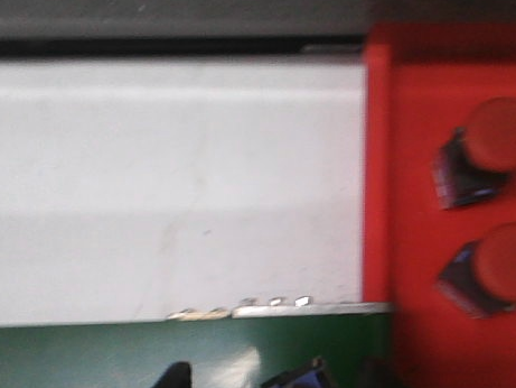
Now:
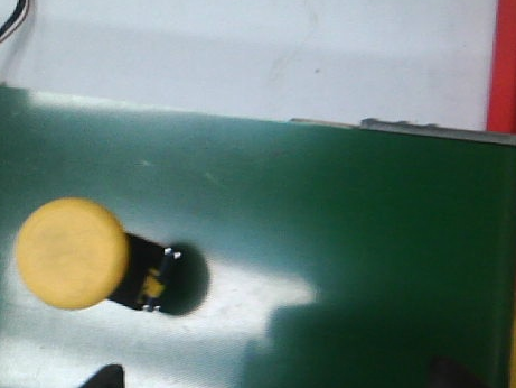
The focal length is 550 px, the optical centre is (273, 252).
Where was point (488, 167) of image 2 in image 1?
[360, 336]
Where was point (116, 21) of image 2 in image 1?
[6, 211]
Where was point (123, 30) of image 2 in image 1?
[14, 219]
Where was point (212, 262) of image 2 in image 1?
out of view
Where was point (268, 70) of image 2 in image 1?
[159, 238]
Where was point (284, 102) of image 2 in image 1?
[179, 267]
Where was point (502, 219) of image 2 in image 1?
hidden
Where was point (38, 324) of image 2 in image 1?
out of view
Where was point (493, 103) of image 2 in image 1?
[365, 254]
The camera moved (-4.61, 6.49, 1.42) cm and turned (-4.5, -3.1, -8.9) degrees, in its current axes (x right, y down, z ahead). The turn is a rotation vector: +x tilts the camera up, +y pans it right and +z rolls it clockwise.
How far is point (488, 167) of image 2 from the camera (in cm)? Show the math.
Same point in image 1: (360, 336)
Lens distortion: small
Corrected for the turn = (360, 336) rotated by (4.5, 3.1, 8.9) degrees = (379, 308)
Parallax in y = 308 - 167 = 141 px
Pixels from centre = 308 - 252 = 56 px
Depth = (focal length · move down - pixels from centre · move ahead) / parallax = (550 · 6.49 - 56 · 1.42) / 141 = (3569.5 - 79.52) / 141 = 3489.98 / 141 = 24.8 cm
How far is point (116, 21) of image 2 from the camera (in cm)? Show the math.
Same point in image 1: (6, 211)
Lens distortion: small
Corrected for the turn = (6, 211) rotated by (4.5, 3.1, 8.9) degrees = (52, 131)
Parallax in y = 131 - 21 = 110 px
Pixels from centre = 131 - 252 = -121 px
Depth = (focal length · move down - pixels from centre · move ahead) / parallax = (550 · 6.49 - (-121) · 1.42) / 110 = (3569.5 - (-171.82)) / 110 = 3741.32 / 110 = 34.0 cm
